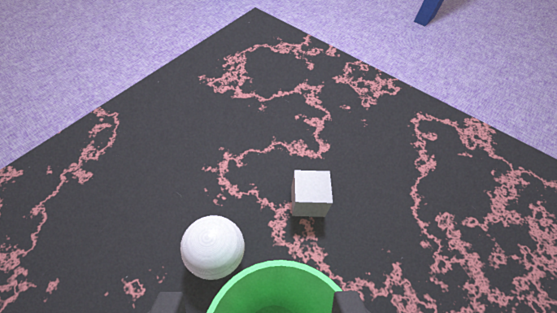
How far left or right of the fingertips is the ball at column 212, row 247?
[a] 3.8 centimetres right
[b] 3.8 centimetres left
[b]
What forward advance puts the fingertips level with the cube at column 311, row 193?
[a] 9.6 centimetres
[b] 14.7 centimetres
[b]
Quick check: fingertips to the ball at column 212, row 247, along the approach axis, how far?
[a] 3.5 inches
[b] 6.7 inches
[a]
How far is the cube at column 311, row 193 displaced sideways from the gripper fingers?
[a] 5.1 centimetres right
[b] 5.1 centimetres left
[a]
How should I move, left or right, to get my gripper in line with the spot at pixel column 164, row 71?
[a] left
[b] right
[a]
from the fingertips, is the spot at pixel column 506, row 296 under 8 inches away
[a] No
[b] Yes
[a]
